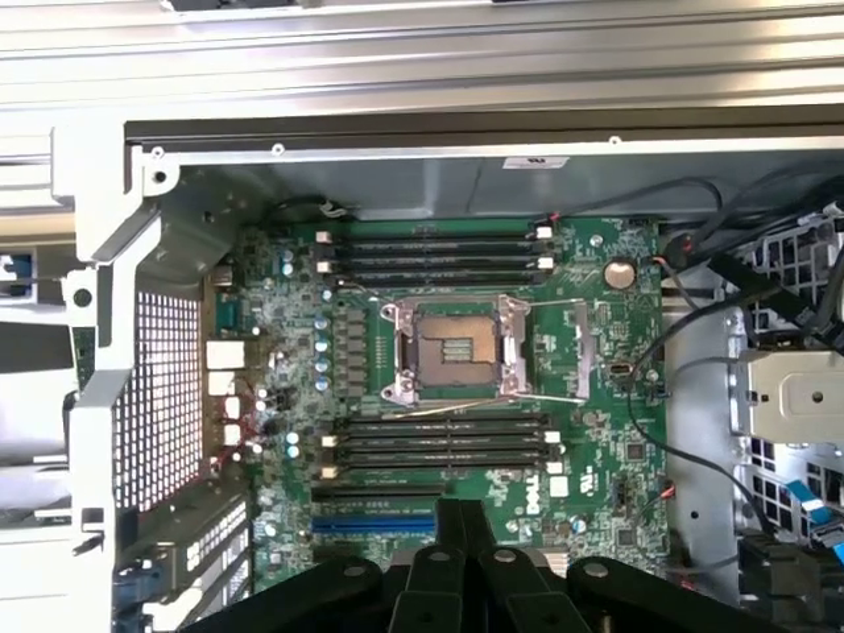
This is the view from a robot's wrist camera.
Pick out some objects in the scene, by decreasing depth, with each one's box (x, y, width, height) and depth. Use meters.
black memory slot: [334, 243, 212, 18]; 0.361 m
black memory slot: [351, 272, 196, 17]; 0.361 m
black memory slot: [339, 258, 196, 18]; 0.361 m
black memory slot: [335, 231, 200, 17]; 0.360 m
green motherboard: [215, 219, 452, 372]; 0.360 m
metal CPU socket: [381, 297, 149, 109]; 0.358 m
black memory slot: [340, 435, 202, 20]; 0.356 m
black memory slot: [338, 450, 209, 19]; 0.355 m
black memory slot: [335, 413, 214, 25]; 0.355 m
black memory slot: [311, 484, 136, 18]; 0.350 m
blue expansion slot: [311, 516, 124, 18]; 0.347 m
black cable: [806, 248, 38, 84]; 0.270 m
black cable: [551, 177, 173, 43]; 0.267 m
black cable: [691, 160, 153, 89]; 0.243 m

